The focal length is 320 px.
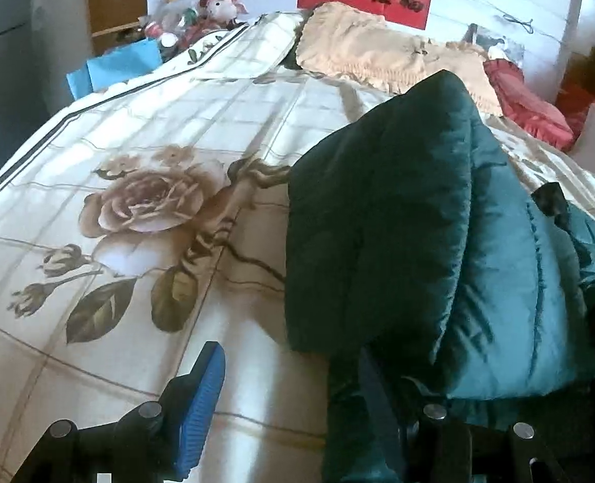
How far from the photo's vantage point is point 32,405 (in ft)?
0.441

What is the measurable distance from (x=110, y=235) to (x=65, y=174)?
0.563ft

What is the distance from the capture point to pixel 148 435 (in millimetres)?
60

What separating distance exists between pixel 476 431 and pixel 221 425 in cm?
13.5

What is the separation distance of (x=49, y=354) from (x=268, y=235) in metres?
0.201

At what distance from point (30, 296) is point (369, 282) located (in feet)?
0.881

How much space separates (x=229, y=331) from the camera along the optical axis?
19.4 centimetres

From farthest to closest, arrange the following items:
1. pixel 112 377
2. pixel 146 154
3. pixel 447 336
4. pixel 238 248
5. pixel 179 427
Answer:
pixel 146 154
pixel 238 248
pixel 112 377
pixel 447 336
pixel 179 427

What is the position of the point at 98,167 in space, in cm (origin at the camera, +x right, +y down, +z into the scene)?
(-25.0, -10.2, 33.8)

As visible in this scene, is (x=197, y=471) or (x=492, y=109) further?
(x=492, y=109)

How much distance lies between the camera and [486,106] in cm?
78.7

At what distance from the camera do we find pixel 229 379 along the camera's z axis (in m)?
0.170

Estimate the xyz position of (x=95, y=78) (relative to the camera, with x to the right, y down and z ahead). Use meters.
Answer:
(-0.566, -0.486, 0.681)

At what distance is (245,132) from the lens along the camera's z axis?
40.8 centimetres

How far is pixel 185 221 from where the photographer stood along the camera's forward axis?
27.1 centimetres

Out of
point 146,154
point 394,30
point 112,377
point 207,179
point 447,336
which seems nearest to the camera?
point 447,336

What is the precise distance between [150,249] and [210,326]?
96mm

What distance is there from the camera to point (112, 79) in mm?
702

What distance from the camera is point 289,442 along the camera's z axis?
0.146m

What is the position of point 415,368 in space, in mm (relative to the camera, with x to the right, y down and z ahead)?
(48, 50, 113)

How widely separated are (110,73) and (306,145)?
72.1cm

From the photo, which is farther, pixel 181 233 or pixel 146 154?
pixel 146 154

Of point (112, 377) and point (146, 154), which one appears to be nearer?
point (112, 377)
